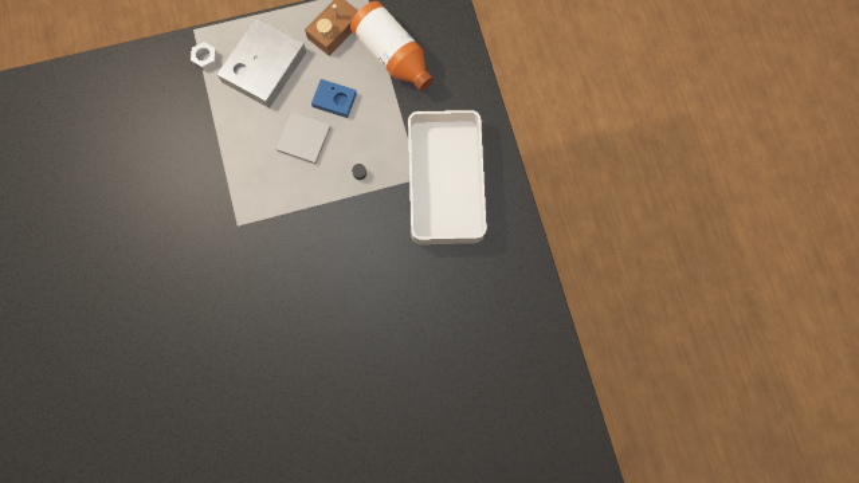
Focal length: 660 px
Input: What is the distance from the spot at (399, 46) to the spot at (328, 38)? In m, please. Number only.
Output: 0.128
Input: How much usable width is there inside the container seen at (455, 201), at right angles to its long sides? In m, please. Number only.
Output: 0.109
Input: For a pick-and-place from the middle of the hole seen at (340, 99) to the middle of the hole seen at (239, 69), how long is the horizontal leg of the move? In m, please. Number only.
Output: 0.170
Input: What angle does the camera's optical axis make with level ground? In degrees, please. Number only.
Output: 78
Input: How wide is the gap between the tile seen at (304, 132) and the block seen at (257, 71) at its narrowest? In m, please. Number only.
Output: 0.038
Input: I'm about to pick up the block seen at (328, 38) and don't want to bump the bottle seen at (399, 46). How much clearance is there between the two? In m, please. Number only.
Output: 0.007
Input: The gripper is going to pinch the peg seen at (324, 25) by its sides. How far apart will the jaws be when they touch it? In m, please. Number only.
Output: 0.025
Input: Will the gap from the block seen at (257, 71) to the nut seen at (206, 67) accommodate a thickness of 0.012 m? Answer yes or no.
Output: yes
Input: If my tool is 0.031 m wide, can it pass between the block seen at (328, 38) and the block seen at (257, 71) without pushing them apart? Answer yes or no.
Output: no
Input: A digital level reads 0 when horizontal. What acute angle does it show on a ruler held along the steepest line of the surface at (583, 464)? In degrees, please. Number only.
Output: 0
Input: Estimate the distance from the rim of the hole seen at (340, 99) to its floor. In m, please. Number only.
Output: 0.010
